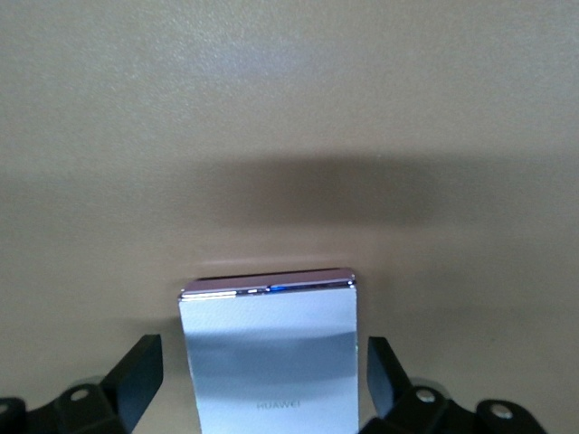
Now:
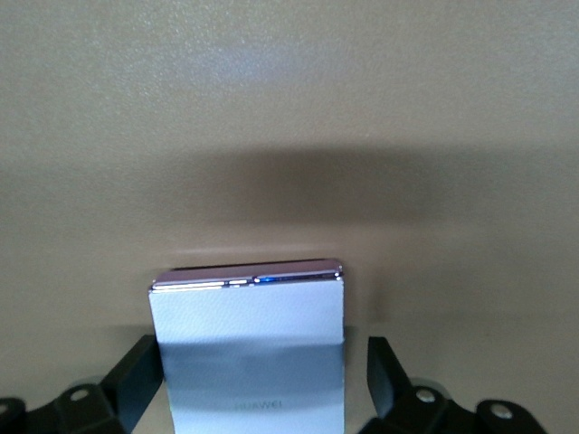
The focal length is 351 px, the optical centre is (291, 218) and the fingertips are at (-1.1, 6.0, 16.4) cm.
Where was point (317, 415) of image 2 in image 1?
[333, 407]
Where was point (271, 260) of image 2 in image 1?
[290, 270]
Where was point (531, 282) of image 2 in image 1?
[533, 284]
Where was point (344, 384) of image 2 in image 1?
[358, 379]
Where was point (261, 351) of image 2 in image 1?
[281, 352]
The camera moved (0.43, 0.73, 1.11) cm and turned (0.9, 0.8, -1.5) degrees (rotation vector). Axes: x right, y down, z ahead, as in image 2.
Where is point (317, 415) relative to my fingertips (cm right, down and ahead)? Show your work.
In image 1: (333, 407)
Lens distortion: small
Corrected for the turn = (333, 407) rotated by (-0.9, -0.8, 1.5) degrees = (323, 415)
Shift in x = 323 − 317 = 6 px, too small to triangulate
Depth by eye ≈ 15.0 cm
Right of the camera = (x − centre x) × depth / focal length = (317 − 291) × 15.0 / 351 = 1.1 cm
Down from the camera = (y − centre y) × depth / focal length = (415 − 218) × 15.0 / 351 = 8.4 cm
From the fingertips = (right, down, depth) − fingertips = (1.1, 8.4, 15.0) − (-1.1, 6.0, 16.4) = (2.2, 2.4, -1.4) cm
Between the fingers? no
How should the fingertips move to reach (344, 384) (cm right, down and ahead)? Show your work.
In image 1: (358, 379)
Lens distortion: small
Corrected for the turn = (358, 379) rotated by (-0.9, -0.8, 1.5) degrees = (349, 387)
Shift in x = 349 − 344 = 5 px, too small to triangulate
Depth by eye ≈ 14.8 cm
Right of the camera = (x − centre x) × depth / focal length = (344 − 291) × 14.8 / 351 = 2.2 cm
Down from the camera = (y − centre y) × depth / focal length = (384 − 218) × 14.8 / 351 = 7.0 cm
From the fingertips = (right, down, depth) − fingertips = (2.2, 7.0, 14.8) − (-1.1, 6.0, 16.4) = (3.3, 1.0, -1.6) cm
Between the fingers? maybe
